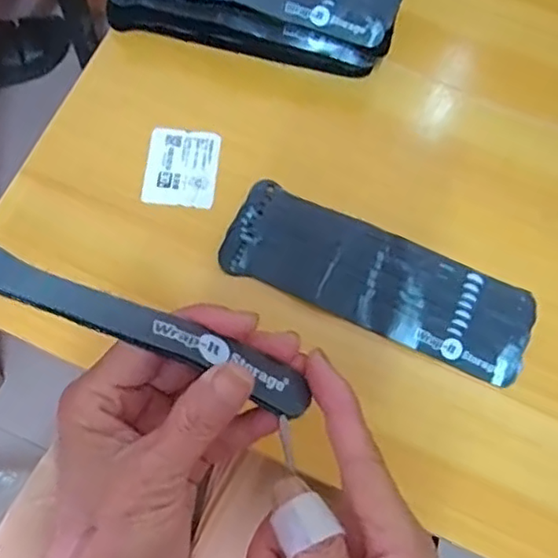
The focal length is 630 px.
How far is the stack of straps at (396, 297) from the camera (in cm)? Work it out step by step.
Edge pixels: (231, 222), (527, 349)
Physical size ≈ 20.8 cm
Size in pixels = √((527 - 231)² + (349 - 222)²) = 322 px
Distance from the camera = focal length × physical size / size in pixels = 630 × 20.8 / 322 = 40.7 cm
